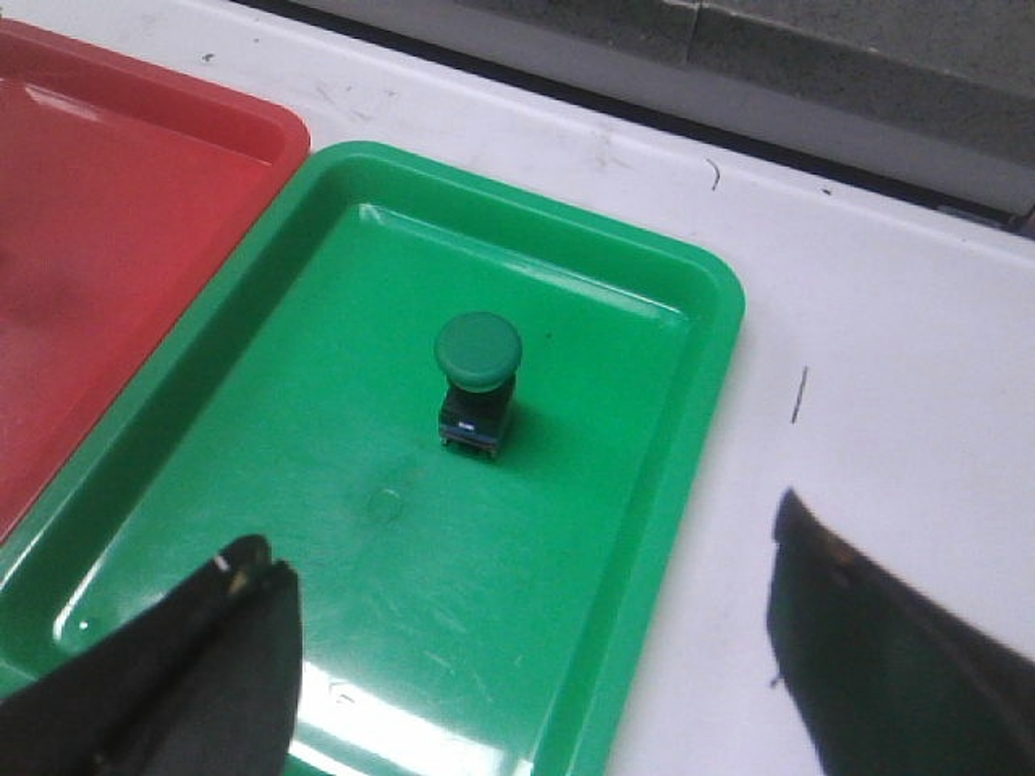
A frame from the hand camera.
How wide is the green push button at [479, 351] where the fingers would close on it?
Something like 3.6cm.
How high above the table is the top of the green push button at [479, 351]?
Its top is 8.0cm up.
